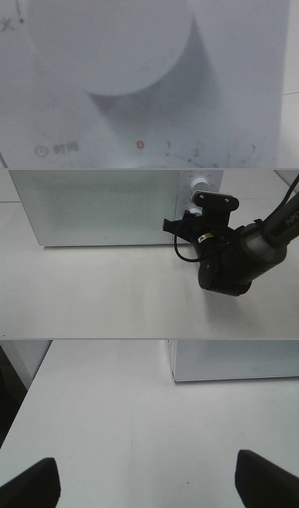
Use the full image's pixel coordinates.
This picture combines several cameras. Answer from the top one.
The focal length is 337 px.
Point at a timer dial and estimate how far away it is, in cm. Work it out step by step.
Location: (108, 29)
Endpoints: (30, 35), (188, 35)
Size in the image = 188 - 30 = 158 px
Real size ≈ 3.5 cm
Depth = focal length · real size / size in the image = 337 · 3.5 / 158 = 7.5 cm
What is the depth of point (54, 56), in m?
0.078
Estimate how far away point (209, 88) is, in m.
0.102
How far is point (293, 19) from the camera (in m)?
0.597
